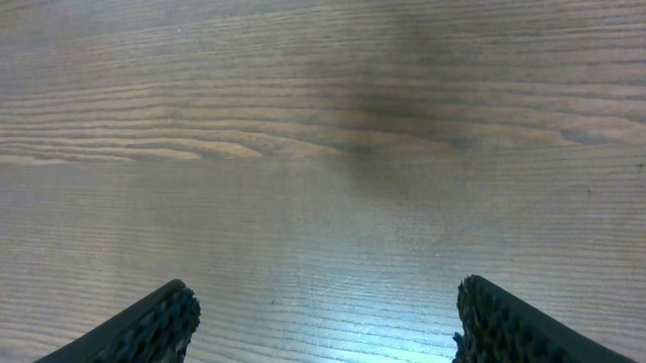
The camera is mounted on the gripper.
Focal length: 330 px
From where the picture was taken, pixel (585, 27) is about 9.9 in away.
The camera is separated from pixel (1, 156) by 14.0 in.
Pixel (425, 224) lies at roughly 10.1 in from the camera.
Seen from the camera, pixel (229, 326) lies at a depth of 10.9 in.
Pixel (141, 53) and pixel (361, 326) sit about 13.3 in from each other.
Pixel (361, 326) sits 10.0 in from the camera.
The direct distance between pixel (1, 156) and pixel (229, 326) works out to 12.7 in.
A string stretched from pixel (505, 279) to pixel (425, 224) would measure 2.7 in.
